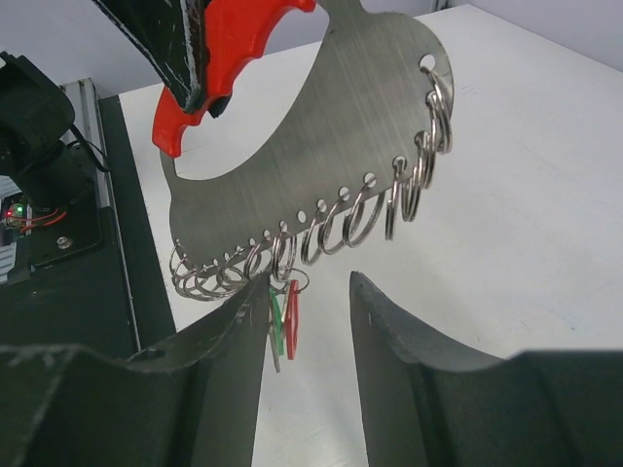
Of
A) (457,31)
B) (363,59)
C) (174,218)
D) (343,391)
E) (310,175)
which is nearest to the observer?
(363,59)

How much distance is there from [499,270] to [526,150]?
0.200 meters

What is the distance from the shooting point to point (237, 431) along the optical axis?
87 millimetres

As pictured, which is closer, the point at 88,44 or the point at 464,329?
the point at 464,329

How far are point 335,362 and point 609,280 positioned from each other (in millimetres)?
258

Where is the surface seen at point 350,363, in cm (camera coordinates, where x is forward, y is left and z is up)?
(29.9, -3.0, -9.8)

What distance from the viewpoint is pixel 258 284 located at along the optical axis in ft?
0.431

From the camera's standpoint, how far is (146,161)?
48.6 centimetres

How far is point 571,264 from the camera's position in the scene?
350 millimetres

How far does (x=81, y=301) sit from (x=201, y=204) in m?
0.257

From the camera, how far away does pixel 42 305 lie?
345 millimetres

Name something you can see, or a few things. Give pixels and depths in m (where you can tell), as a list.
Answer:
- keys (284, 316)
- plate (311, 136): 0.120 m
- handle (229, 49): 0.133 m

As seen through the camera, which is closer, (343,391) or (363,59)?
(363,59)

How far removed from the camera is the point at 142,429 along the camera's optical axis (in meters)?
0.047

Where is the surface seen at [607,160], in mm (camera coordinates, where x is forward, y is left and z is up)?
(444, -348, 93)

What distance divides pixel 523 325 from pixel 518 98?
14.79 inches

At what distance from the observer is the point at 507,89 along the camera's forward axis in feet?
1.837

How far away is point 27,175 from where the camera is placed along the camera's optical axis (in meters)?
0.380
